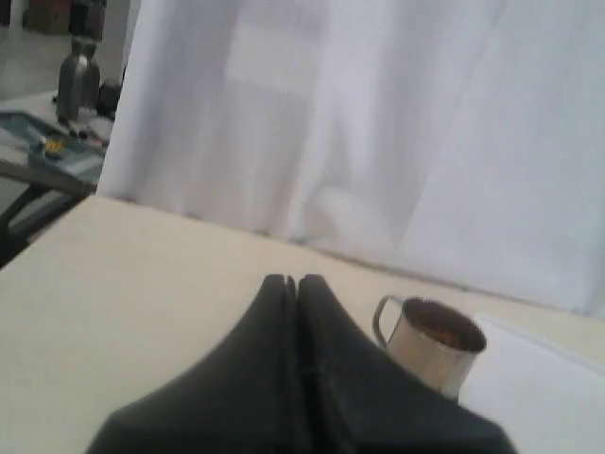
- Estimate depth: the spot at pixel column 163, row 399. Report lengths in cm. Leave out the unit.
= 6.2
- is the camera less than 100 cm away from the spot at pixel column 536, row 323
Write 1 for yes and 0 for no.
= 1
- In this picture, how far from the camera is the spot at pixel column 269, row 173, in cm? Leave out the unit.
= 64.2
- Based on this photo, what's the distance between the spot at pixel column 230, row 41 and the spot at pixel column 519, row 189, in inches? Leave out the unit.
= 17.2
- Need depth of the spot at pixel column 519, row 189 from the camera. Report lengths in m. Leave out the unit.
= 0.652
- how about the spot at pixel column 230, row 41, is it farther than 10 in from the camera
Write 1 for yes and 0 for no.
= 1
